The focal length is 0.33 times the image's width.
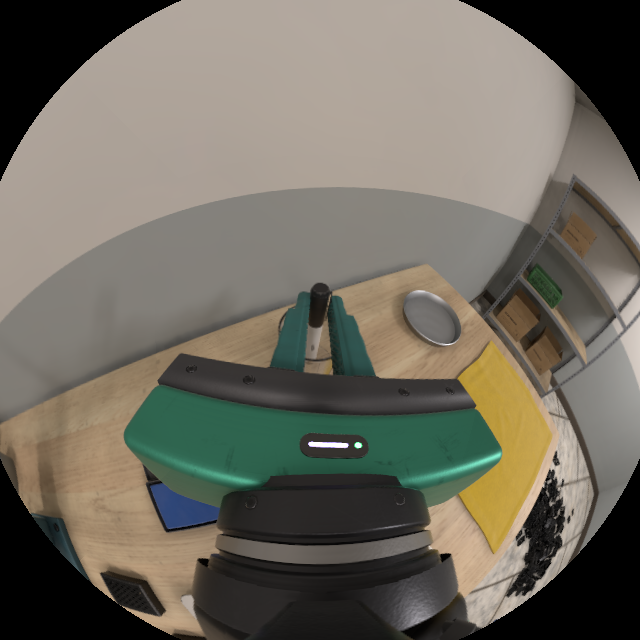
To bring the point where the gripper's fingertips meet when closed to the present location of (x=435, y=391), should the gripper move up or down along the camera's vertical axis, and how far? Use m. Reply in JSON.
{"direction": "down", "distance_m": 0.045}

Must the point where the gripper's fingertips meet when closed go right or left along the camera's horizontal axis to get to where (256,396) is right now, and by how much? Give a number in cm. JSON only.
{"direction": "left", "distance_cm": 2.0}

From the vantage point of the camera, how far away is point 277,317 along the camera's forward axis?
352 millimetres

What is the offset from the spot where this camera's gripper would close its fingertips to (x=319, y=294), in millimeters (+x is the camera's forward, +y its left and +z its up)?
(-27, 0, 7)

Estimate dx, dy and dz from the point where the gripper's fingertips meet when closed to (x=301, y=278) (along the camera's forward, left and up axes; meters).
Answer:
(0.155, 0.032, 0.058)

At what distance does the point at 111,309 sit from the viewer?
7.46 inches

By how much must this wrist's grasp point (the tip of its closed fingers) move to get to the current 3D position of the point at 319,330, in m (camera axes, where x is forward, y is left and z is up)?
(0.016, 0.000, -0.026)

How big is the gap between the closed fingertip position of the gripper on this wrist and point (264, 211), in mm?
142

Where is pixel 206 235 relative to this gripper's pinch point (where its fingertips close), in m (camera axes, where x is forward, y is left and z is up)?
(0.007, 0.137, 0.087)

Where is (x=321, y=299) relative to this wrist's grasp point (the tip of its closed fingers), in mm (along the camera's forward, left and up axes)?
(-24, -2, 3)

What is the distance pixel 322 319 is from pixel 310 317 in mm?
12

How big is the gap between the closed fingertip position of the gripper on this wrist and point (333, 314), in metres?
0.044

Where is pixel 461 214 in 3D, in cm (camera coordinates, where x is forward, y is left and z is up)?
(46.7, -41.7, 31.1)

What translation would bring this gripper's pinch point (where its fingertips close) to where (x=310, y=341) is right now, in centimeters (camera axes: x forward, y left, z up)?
(3.2, 1.0, -4.0)

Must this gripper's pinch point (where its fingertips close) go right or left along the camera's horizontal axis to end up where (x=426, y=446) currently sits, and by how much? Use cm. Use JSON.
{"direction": "right", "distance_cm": 3.3}

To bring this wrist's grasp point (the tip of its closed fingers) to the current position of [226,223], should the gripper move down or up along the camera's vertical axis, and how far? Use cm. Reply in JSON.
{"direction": "up", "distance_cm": 10.2}

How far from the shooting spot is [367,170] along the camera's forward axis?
0.821 ft

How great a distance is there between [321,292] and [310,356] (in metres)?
0.112

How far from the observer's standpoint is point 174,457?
3.7 centimetres
